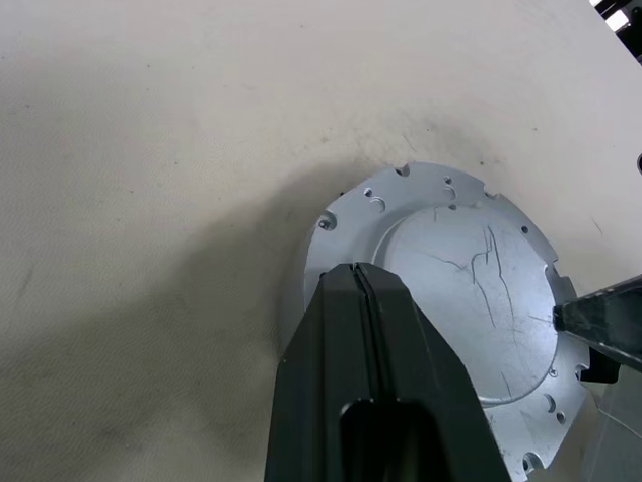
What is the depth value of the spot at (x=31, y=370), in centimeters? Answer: The camera is 9.2 cm from the spot at (x=31, y=370).
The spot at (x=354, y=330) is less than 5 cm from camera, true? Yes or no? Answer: no
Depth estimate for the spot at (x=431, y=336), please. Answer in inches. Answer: Close to 2.6 in.
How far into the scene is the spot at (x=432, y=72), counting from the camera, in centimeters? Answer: 21.7 cm.
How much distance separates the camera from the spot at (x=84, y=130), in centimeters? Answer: I'd say 11.7 cm.
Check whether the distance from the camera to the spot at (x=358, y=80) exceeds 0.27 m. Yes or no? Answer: no
